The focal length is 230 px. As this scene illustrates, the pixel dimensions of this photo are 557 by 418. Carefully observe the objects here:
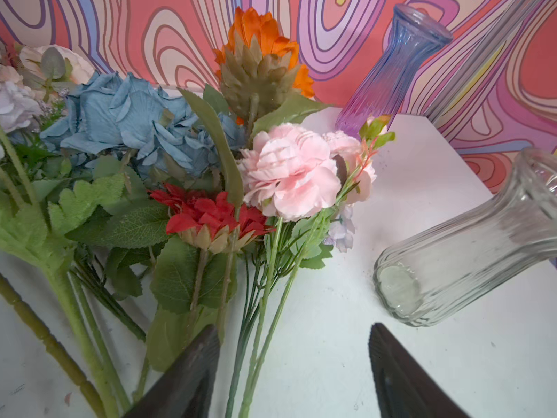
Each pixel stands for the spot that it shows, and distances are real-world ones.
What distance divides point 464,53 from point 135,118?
80.5 cm

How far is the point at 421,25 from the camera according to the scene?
1.027ft

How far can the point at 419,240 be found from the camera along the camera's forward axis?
0.878 ft

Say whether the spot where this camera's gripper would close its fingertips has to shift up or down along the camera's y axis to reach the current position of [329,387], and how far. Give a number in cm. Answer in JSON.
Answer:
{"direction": "down", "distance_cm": 12.6}

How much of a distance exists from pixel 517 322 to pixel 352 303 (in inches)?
11.80

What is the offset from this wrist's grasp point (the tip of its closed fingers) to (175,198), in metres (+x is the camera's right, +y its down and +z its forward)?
(-0.082, -0.057, 0.086)

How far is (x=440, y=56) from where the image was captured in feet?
1.906

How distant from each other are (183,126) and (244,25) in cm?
9.5

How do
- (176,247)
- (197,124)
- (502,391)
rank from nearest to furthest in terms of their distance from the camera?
(176,247) < (197,124) < (502,391)

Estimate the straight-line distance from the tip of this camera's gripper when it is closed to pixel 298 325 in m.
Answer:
0.193

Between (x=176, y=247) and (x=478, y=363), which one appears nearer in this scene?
(x=176, y=247)

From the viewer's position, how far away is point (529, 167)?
0.162m

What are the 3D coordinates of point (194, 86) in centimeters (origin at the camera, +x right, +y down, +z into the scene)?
(-16.9, -23.2, 48.3)

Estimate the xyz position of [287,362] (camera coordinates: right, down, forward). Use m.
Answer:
(0.011, 0.151, 0.248)

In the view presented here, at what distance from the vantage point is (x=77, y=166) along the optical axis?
0.219 metres

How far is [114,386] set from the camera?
20.5 centimetres

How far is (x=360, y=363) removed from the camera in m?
0.265

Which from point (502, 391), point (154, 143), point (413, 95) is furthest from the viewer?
point (413, 95)

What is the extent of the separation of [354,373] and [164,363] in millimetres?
195

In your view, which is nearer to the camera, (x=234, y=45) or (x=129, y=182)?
(x=234, y=45)

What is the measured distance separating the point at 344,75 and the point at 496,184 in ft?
1.637

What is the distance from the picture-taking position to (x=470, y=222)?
0.219 metres

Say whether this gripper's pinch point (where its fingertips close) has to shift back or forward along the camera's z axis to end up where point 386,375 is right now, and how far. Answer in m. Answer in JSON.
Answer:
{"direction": "back", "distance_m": 0.018}

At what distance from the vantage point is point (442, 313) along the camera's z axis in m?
0.255

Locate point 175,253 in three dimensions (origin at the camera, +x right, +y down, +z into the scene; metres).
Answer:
(-0.084, 0.034, 0.200)

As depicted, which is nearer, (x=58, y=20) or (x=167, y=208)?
(x=167, y=208)

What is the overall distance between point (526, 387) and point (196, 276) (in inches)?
17.86
